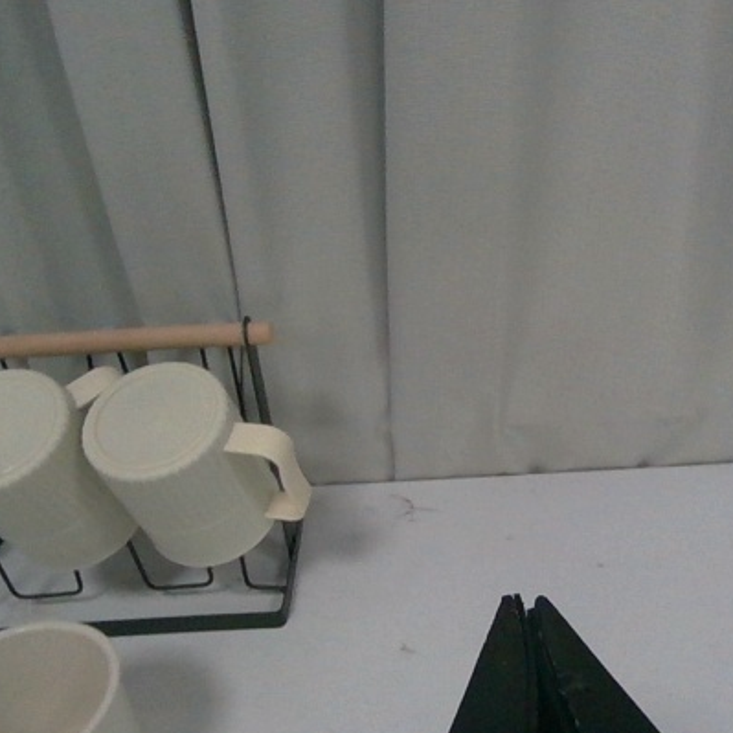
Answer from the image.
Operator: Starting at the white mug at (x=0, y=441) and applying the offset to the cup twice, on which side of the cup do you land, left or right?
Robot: Right
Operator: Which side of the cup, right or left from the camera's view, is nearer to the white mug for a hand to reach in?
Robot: Left
